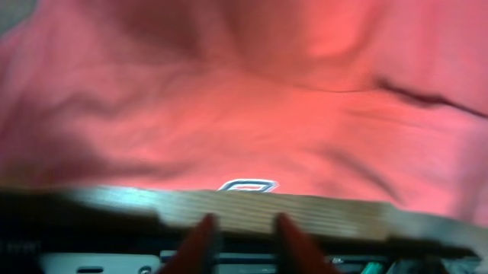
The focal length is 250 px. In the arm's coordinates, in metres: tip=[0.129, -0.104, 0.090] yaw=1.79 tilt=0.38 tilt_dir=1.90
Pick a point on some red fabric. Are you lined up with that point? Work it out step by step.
Red fabric: pixel (185, 94)
Where the gripper would land: (194, 132)
Gap right in the picture ~ -0.004 m
Gap up in the picture ~ 0.029 m
Picture right, in the arm's axes = (cos(yaw), sin(yaw)) = (cos(1.79), sin(1.79)) = (-0.217, 0.976)
Picture up, in the arm's axes = (-sin(yaw), cos(yaw)) = (-0.976, -0.217)
Move = gap right * picture right + gap up * picture up = -0.004 * (-0.217, 0.976) + 0.029 * (-0.976, -0.217) = (-0.027, -0.010) m
New position = tip + move = (0.129, -0.104) + (-0.027, -0.010) = (0.102, -0.114) m
Length of the move = sqrt((-0.027)**2 + (-0.010)**2) = 0.029 m
Lined up (within 0.02 m)? 0.029 >= 0.02, so no
